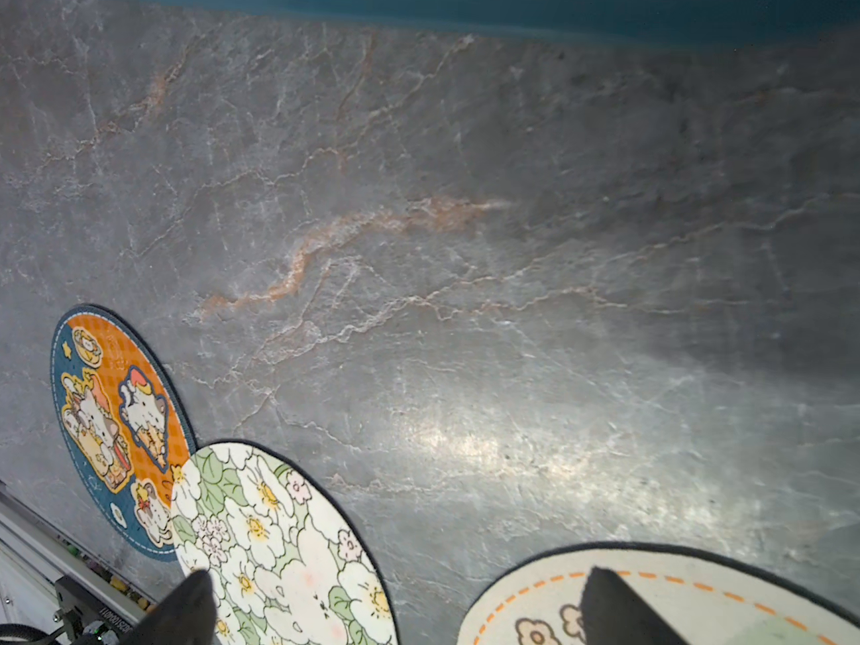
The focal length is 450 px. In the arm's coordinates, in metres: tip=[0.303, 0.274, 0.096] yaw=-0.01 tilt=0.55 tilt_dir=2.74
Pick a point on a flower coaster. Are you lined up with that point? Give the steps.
Flower coaster: pixel (308, 636)
Spot straight below the gripper: (508, 442)
Gap right in the picture ≈ -0.106 m
Gap up in the picture ≈ -0.141 m
Picture right, in the arm's axes = (cos(yaw), sin(yaw)) = (cos(-0.01), sin(-0.01)) = (1.000, -0.010)
Picture up, in the arm's axes = (-sin(yaw), cos(yaw)) = (0.010, 1.000)
Move = gap right × picture right + gap up × picture up = -0.106 × (1.000, -0.010) + (-0.141) × (0.010, 1.000) = (-0.107, -0.140) m
New position = tip + move = (0.303, 0.274) + (-0.107, -0.140) = (0.196, 0.134) m
Length of the move = √((-0.107)² + (-0.140)²) = 0.176 m
Lined up (within 0.02 m)? 0.176 ≥ 0.02, so no
